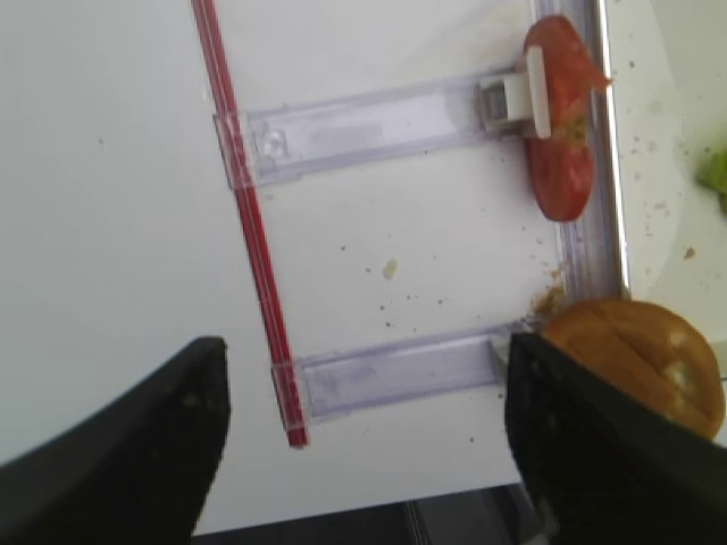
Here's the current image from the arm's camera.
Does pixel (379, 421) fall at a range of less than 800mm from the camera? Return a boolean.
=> true
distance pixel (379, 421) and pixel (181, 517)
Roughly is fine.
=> roughly 246mm
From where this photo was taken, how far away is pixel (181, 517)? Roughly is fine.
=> roughly 85mm
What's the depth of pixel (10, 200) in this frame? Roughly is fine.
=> roughly 290mm
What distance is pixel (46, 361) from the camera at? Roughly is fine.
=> roughly 309mm
